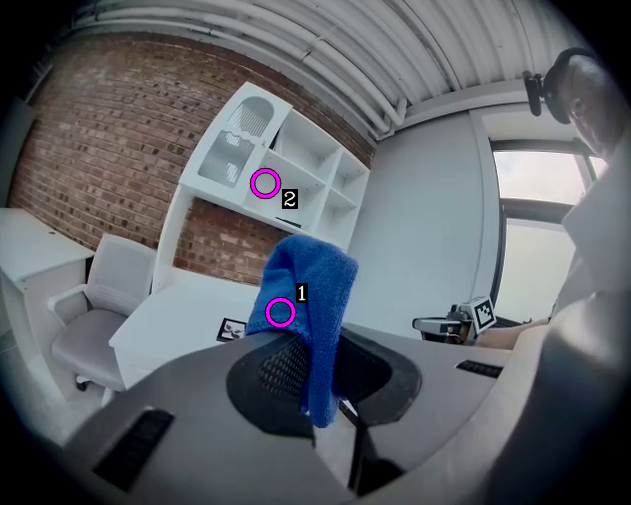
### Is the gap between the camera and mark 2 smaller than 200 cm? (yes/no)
Yes.

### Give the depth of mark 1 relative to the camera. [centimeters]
It's roughly 9.2 cm from the lens.

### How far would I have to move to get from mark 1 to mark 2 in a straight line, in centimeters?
Roughly 96.7 cm.

